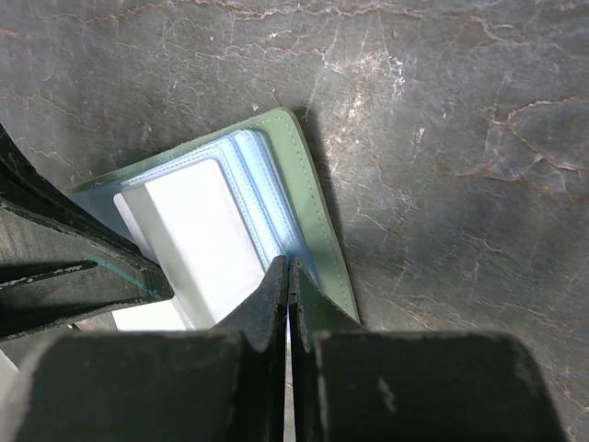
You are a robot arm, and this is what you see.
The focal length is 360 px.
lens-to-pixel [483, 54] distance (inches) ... 4
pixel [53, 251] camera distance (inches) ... 6
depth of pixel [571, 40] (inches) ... 4
